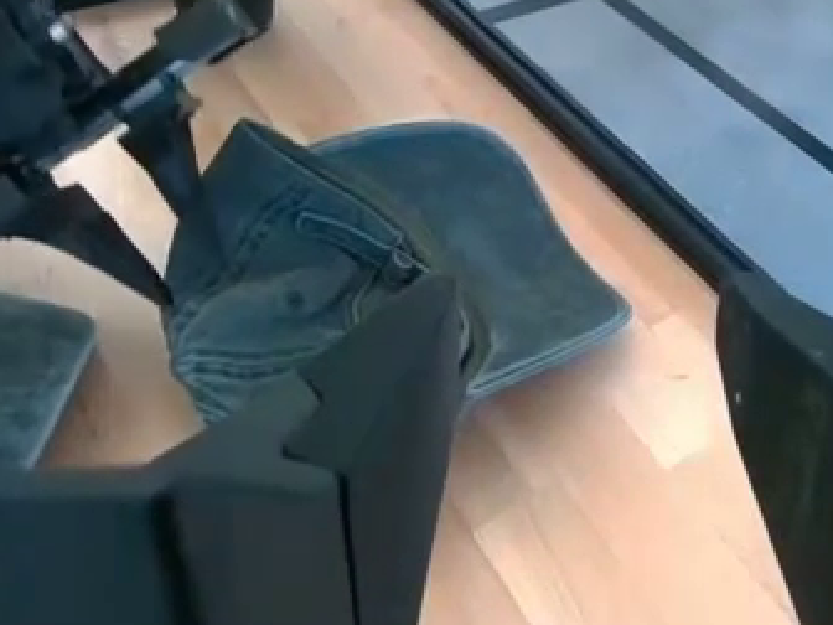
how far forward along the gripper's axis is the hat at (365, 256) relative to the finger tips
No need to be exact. 0.29 meters.
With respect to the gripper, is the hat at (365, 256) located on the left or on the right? Left.
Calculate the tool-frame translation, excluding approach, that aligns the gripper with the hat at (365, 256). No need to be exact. 0.09 meters to the left and 0.12 meters down.
